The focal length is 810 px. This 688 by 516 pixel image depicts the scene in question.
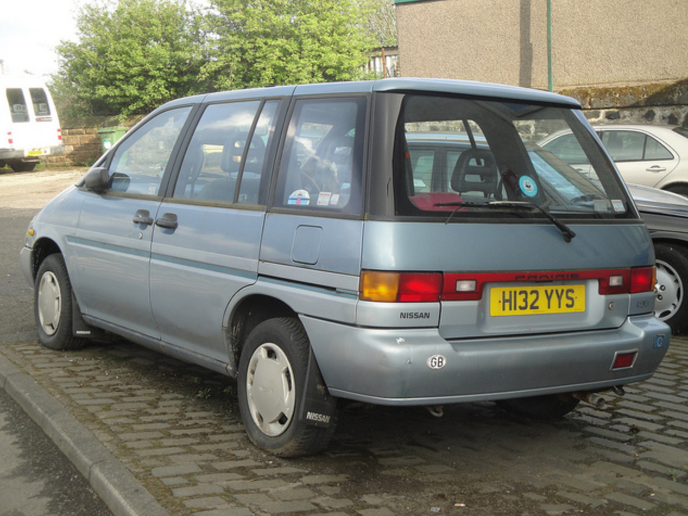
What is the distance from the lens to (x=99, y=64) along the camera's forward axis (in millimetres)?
28511

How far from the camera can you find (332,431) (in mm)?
3826

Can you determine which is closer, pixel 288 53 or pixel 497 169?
pixel 497 169

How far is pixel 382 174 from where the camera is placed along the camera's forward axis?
352cm

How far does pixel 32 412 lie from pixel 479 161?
2.91m

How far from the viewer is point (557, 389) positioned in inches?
148

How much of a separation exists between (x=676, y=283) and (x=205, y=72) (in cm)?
2465

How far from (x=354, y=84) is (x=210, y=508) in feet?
6.59

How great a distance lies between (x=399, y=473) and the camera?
12.5 feet

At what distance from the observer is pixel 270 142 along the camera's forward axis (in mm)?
4204

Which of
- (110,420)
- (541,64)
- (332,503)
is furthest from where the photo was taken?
(541,64)

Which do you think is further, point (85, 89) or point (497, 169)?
point (85, 89)

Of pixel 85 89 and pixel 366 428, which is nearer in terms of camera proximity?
pixel 366 428

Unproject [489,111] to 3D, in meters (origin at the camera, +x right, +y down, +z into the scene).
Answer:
(0.71, -0.71, 3.94)

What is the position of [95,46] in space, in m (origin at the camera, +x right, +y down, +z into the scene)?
(-8.76, -7.47, 28.54)

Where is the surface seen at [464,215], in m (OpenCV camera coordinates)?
(0.54, -0.19, 3.60)

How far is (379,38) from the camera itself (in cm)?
5407

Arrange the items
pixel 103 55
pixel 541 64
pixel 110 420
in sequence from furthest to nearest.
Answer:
1. pixel 103 55
2. pixel 541 64
3. pixel 110 420

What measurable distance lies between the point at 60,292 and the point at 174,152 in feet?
5.40

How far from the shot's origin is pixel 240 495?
348cm

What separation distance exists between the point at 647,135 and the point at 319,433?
8179 millimetres

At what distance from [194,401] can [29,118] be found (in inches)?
953

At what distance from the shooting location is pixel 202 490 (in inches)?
139
